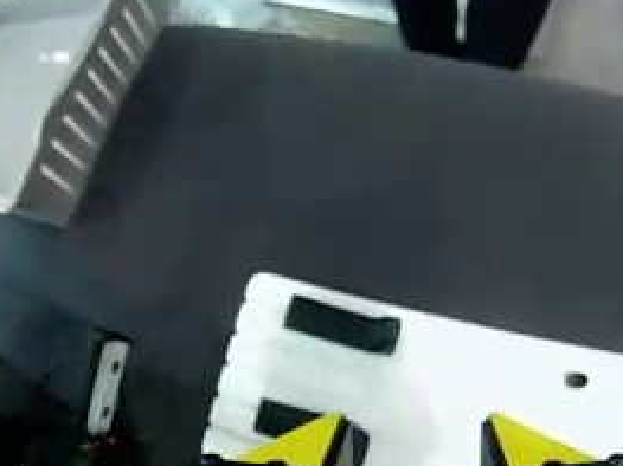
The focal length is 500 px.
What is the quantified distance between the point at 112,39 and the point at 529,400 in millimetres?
382

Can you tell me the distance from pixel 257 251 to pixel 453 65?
184 mm

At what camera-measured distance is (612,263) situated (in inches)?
10.08

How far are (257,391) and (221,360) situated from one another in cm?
3.1

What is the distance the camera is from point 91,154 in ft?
1.22

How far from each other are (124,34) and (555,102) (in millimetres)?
331

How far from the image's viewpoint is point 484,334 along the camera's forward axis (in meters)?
0.26

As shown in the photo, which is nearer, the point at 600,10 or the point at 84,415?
the point at 84,415

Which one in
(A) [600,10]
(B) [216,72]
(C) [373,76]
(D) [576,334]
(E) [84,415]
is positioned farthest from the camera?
(A) [600,10]

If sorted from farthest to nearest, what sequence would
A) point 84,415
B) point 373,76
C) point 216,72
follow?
point 216,72
point 373,76
point 84,415

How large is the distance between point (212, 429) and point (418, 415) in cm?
12.3

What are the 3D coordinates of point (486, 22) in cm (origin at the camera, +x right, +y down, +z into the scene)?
(31.0, -40.1, 84.2)

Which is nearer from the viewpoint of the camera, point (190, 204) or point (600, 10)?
point (190, 204)

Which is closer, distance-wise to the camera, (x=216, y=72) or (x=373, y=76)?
(x=373, y=76)

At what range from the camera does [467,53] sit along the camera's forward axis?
38.52 inches

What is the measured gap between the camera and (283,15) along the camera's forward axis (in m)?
1.37

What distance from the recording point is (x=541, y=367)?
24.4cm

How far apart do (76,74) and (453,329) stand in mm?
308

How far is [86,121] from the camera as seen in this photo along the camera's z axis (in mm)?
354

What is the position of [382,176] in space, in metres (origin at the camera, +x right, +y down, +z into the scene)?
(0.044, -0.036, 0.311)

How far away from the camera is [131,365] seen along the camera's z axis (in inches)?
12.29

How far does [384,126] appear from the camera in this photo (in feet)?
1.06

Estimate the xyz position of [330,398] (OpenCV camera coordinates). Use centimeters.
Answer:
(0.8, 9.2, 27.0)
